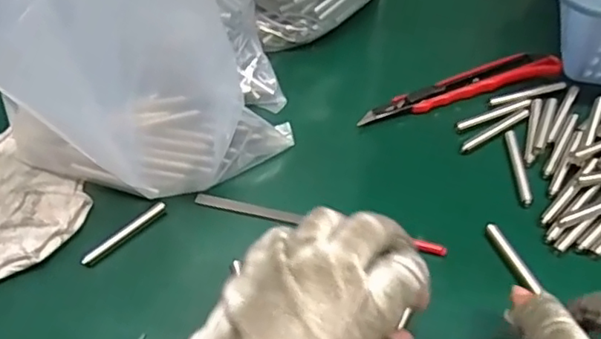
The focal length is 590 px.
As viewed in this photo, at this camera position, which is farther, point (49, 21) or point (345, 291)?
point (49, 21)

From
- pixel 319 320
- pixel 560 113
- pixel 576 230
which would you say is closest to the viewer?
pixel 319 320

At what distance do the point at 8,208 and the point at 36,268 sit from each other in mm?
45

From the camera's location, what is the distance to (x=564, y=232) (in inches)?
13.64

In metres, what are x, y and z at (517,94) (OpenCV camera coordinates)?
(0.156, -0.054, 0.421)

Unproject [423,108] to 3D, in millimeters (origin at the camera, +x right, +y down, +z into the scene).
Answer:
(88, -44, 419)

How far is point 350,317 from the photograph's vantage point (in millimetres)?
234

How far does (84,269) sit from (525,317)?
253 millimetres

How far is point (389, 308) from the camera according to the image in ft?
0.79

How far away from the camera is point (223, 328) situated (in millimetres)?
249

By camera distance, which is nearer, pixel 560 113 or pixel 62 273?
pixel 62 273

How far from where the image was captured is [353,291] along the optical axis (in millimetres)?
241

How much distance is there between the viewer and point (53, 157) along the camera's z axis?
0.38 metres

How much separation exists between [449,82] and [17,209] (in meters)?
0.30

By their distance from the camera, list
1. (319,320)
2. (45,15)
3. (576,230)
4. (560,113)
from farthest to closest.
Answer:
1. (560,113)
2. (576,230)
3. (45,15)
4. (319,320)

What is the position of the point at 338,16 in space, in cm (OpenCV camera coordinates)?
(3.0, -12.0, 46.4)

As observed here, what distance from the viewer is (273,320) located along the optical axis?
0.794 ft

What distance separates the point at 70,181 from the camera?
1.309 feet

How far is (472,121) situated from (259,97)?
0.15m

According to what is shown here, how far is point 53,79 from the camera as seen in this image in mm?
297

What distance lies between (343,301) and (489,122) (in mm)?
221

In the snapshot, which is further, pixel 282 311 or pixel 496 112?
pixel 496 112

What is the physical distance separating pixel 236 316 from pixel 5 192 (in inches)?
8.91
